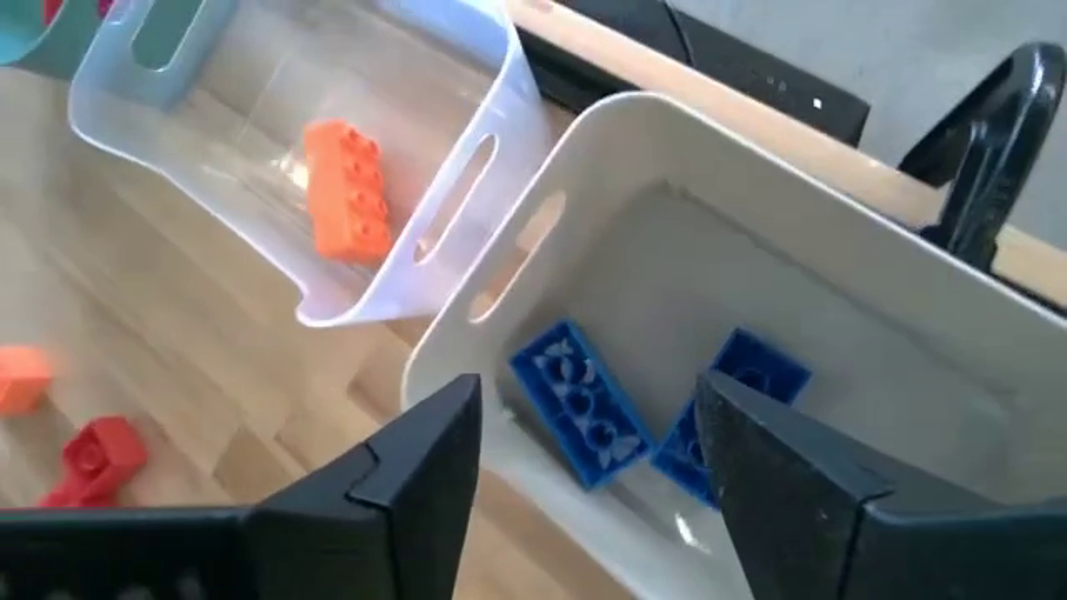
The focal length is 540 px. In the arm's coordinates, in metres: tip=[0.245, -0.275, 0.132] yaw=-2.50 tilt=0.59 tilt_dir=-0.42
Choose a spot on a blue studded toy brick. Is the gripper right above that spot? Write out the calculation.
Blue studded toy brick: pixel (579, 399)
Spot straight below the gripper: (665, 387)
Error right in the picture ~ -0.034 m
Error up in the picture ~ -0.005 m
Picture right, in the arm's axes = (cos(yaw), sin(yaw)) = (cos(-2.50), sin(-2.50)) = (-0.801, -0.598)
Picture up, in the arm's axes = (-sin(yaw), cos(yaw)) = (0.598, -0.801)
Move = error right * picture right + error up * picture up = -0.034 * (-0.801, -0.598) + (-0.005) * (0.598, -0.801) = (0.024, 0.024) m
Goal = tip + move = (0.245, -0.275) + (0.024, 0.024) = (0.269, -0.251) m
Length of the move = sqrt(0.024**2 + 0.024**2) = 0.034 m
Lined up (within 0.02 m)? 0.034 >= 0.02, so no
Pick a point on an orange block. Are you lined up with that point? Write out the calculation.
Orange block: pixel (24, 360)
Spot straight below the gripper: (665, 387)
Error right in the picture ~ -0.408 m
Error up in the picture ~ 0.013 m
Picture right, in the arm's axes = (cos(yaw), sin(yaw)) = (cos(-2.50), sin(-2.50)) = (-0.801, -0.598)
Picture up, in the arm's axes = (-sin(yaw), cos(yaw)) = (0.598, -0.801)
Move = error right * picture right + error up * picture up = -0.408 * (-0.801, -0.598) + 0.013 * (0.598, -0.801) = (0.335, 0.234) m
Goal = tip + move = (0.245, -0.275) + (0.335, 0.234) = (0.580, -0.041) m
Length of the move = sqrt(0.335**2 + 0.234**2) = 0.409 m
Lined up (within 0.02 m)? 0.409 >= 0.02, so no
